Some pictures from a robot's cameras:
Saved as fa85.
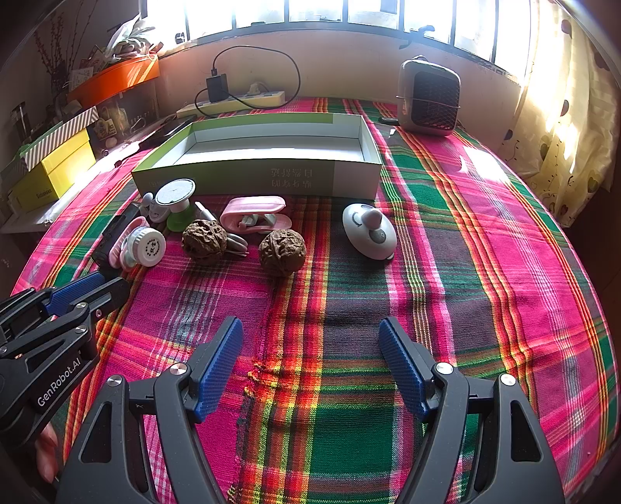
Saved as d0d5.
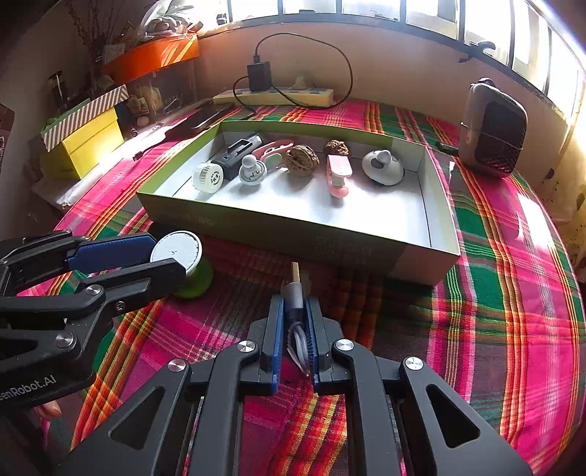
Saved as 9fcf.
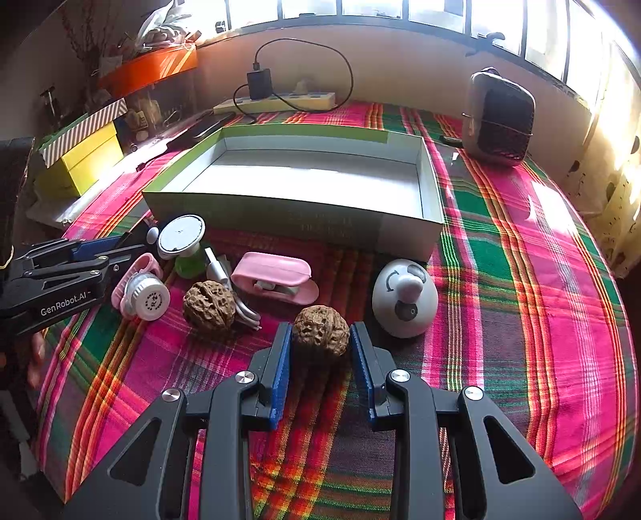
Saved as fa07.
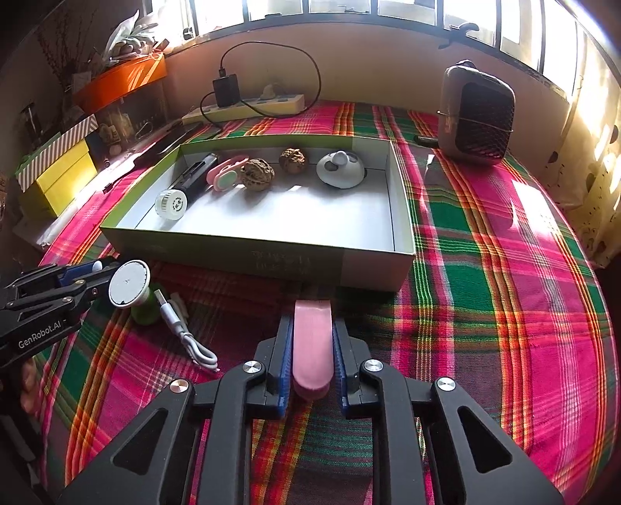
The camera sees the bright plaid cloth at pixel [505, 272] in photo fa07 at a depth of 143 mm.
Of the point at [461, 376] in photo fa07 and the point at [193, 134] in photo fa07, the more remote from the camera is the point at [193, 134] in photo fa07.
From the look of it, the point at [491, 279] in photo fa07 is 141 mm from the camera.
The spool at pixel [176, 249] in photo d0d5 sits 119 mm from the camera.
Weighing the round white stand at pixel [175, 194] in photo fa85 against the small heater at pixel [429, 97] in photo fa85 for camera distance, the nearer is the round white stand.
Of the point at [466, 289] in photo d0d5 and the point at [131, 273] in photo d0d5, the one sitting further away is the point at [466, 289] in photo d0d5.
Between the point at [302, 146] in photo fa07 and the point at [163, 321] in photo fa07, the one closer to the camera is the point at [163, 321] in photo fa07.
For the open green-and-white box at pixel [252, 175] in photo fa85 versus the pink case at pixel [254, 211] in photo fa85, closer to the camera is the pink case.
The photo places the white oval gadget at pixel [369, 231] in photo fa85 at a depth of 145 mm.
